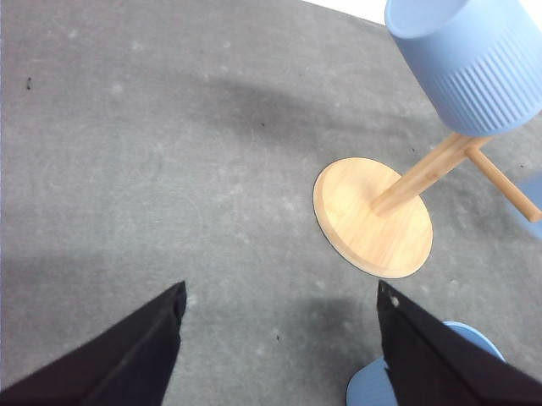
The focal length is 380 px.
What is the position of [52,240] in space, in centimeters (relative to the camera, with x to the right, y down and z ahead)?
(-18.0, 3.0, 30.4)

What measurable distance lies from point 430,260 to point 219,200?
254mm

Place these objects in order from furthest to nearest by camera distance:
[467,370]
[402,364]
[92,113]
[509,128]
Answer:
[92,113]
[509,128]
[402,364]
[467,370]

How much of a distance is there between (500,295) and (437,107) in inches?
11.79

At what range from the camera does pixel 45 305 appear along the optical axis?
27.9 centimetres

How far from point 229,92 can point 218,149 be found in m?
0.091

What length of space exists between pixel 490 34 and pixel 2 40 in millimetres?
432

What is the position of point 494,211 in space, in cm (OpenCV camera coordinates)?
(30.1, 1.2, 54.7)

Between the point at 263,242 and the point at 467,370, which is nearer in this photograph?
the point at 467,370

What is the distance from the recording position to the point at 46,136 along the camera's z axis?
34.6 centimetres

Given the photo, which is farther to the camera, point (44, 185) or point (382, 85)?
point (382, 85)

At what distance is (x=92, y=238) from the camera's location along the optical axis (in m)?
0.316

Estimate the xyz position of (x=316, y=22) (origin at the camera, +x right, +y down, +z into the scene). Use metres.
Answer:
(0.055, -0.291, 0.623)

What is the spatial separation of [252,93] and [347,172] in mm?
153

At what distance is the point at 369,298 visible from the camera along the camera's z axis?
39.0 cm

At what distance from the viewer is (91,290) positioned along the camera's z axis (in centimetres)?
29.6

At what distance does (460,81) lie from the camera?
239mm

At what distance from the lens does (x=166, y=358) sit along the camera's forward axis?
4.25 inches

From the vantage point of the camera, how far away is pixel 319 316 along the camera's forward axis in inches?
14.09

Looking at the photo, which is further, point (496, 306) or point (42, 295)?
point (496, 306)

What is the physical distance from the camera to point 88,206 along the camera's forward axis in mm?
328

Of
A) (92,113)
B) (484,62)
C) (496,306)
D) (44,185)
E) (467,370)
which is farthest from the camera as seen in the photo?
(496,306)

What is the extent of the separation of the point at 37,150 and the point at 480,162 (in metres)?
0.377
